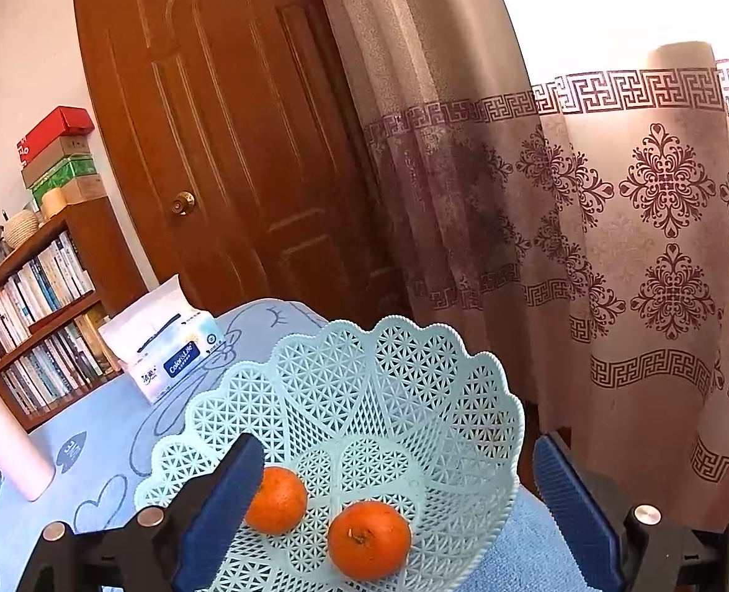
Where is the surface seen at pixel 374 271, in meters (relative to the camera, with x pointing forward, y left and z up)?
(1.229, -0.031, 0.080)

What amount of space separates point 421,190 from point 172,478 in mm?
698

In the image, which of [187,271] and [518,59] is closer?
[518,59]

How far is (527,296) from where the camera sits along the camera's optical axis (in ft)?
2.49

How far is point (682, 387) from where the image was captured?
41.8 cm

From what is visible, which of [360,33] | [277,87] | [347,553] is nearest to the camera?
[347,553]

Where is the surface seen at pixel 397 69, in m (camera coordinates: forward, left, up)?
(0.656, -0.055, 0.449)

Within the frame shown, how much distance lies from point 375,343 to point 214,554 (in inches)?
7.46

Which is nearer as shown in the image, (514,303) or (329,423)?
(329,423)

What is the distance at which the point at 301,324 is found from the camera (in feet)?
1.43

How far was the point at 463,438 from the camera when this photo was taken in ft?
0.61

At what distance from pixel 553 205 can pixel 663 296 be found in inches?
12.87

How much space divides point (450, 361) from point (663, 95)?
1.362 ft

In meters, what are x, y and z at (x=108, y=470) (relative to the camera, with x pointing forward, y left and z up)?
(0.281, 0.255, -0.160)

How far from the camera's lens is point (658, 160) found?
0.34 m

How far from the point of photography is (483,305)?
805mm

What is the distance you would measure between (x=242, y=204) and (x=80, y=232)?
19.80 inches

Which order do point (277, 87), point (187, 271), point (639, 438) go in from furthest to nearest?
1. point (187, 271)
2. point (277, 87)
3. point (639, 438)

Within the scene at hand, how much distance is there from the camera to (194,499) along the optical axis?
0.07 metres

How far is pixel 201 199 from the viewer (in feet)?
3.55

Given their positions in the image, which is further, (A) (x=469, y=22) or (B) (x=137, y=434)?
(A) (x=469, y=22)

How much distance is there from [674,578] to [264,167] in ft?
3.91

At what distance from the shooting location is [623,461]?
0.52 m
